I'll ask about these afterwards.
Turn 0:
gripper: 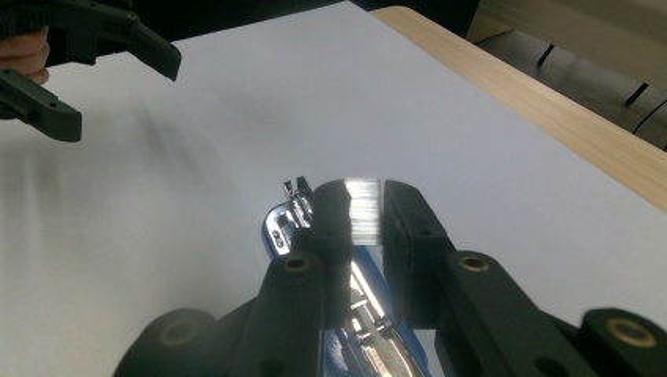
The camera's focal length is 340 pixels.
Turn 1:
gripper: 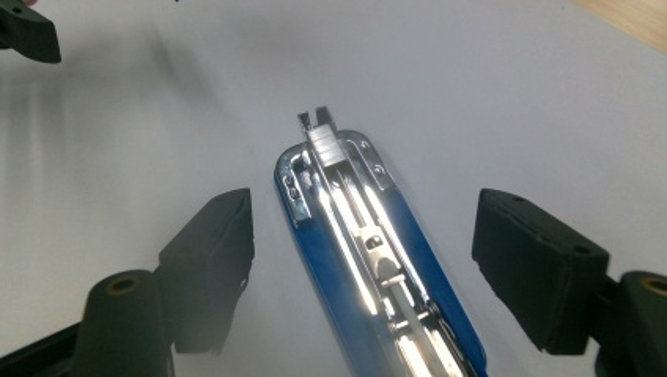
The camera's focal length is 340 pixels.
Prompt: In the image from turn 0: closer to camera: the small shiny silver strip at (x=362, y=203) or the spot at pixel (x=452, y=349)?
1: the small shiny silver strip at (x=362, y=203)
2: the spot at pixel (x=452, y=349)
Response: 2

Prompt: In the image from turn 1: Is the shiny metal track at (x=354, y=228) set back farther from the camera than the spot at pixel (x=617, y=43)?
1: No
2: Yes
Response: 1

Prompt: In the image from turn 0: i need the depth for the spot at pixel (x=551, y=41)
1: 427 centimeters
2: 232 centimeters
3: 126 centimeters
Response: 3

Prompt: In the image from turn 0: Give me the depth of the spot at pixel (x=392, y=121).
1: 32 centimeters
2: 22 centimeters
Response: 1

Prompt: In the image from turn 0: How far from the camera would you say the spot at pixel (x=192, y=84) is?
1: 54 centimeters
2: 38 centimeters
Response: 2

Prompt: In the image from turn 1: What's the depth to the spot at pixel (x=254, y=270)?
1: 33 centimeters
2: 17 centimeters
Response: 2

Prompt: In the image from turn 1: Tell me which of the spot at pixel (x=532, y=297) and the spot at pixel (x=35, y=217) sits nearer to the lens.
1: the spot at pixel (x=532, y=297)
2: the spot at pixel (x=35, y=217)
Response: 1

